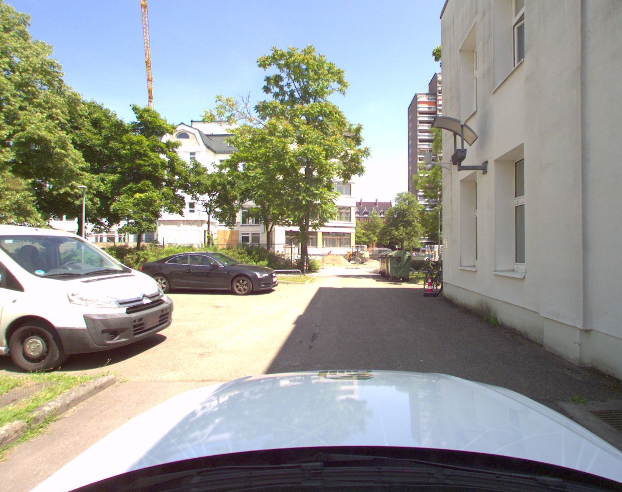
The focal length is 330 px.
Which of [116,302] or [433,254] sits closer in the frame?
[116,302]

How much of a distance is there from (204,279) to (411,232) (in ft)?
177

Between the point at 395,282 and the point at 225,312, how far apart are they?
8.99m

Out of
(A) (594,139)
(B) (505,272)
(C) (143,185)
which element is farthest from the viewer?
(C) (143,185)

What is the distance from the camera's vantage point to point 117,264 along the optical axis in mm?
6187

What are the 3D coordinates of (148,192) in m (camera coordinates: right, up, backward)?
(-9.06, 3.02, -19.85)

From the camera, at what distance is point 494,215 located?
648cm

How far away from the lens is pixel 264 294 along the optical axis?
11.0 meters

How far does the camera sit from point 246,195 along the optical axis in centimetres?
2205

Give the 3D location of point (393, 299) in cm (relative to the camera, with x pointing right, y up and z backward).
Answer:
(246, -155, -952)

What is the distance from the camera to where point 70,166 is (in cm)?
1777

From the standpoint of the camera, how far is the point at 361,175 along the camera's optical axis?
23.4 m

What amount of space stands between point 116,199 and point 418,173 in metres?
19.4

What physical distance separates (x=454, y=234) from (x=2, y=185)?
15.7m

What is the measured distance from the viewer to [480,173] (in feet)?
23.2

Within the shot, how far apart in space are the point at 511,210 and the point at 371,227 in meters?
65.9

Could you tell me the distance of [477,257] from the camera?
7.25 metres

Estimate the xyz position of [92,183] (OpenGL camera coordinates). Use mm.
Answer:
(-11738, 3370, -19288)

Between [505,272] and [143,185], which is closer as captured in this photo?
[505,272]

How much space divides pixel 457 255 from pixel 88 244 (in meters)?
8.10

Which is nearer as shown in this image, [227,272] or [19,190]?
[227,272]

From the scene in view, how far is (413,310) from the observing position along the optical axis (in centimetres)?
784

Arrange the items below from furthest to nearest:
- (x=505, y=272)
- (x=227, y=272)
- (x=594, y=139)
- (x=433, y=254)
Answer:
(x=433, y=254), (x=227, y=272), (x=505, y=272), (x=594, y=139)
